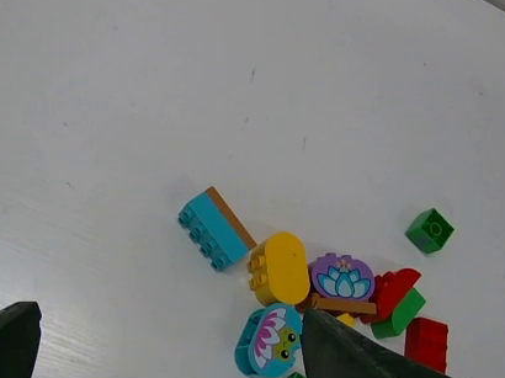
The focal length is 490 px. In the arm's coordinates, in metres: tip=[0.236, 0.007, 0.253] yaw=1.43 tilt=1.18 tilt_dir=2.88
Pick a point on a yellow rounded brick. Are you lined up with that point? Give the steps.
Yellow rounded brick: at (278, 259)
Going straight down, the gripper lands at: (90, 366)
Error right in the picture: about 0.148 m
Error up in the picture: about 0.090 m
Picture right, in the arm's axes = (cos(yaw), sin(yaw)) = (cos(1.43), sin(1.43)) = (0.140, 0.990)
Picture up, in the arm's axes = (-sin(yaw), cos(yaw)) = (-0.990, 0.140)
Move = error right * picture right + error up * picture up = 0.148 * (0.140, 0.990) + 0.090 * (-0.990, 0.140) = (-0.068, 0.159) m
Target = tip + move = (0.236, 0.007) + (-0.068, 0.159) = (0.168, 0.166) m
Length of the move = sqrt((-0.068)^2 + 0.159^2) = 0.173 m
Lined up (within 0.02 m)? 0.173 >= 0.02, so no
